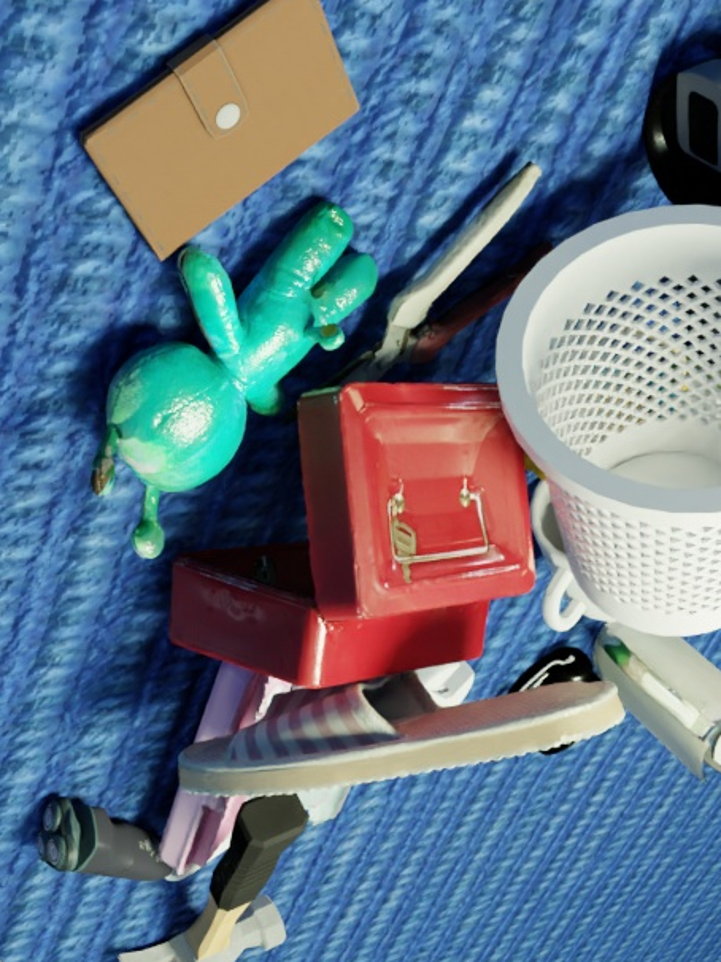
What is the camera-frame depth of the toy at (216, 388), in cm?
71.9
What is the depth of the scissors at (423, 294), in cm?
80.0
